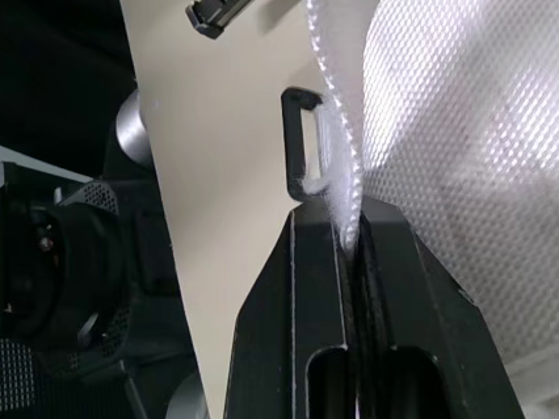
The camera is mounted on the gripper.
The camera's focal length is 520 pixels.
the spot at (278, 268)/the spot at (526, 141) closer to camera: spot at (278, 268)
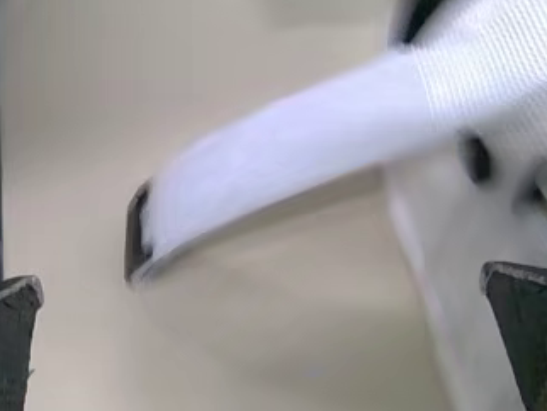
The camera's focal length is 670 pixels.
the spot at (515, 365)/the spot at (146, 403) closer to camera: spot at (515, 365)
